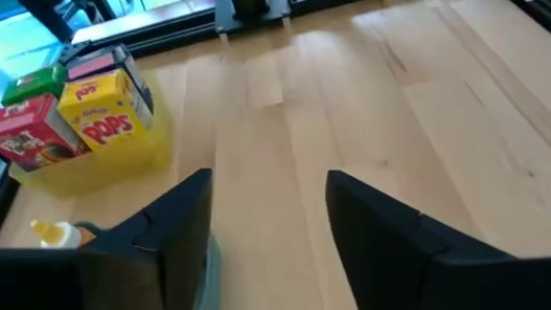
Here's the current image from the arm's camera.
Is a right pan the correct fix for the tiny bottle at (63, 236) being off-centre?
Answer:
no
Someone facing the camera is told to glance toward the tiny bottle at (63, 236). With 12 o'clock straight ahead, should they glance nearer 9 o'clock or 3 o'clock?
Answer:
3 o'clock
